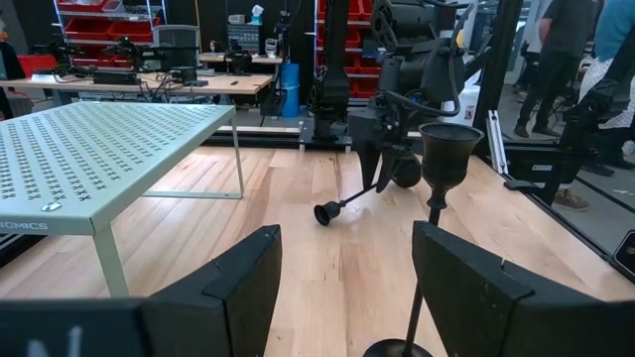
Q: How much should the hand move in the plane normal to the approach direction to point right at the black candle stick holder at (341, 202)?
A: 0.020 m to the right, 0.131 m down
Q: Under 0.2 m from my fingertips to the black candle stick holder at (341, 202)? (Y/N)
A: N
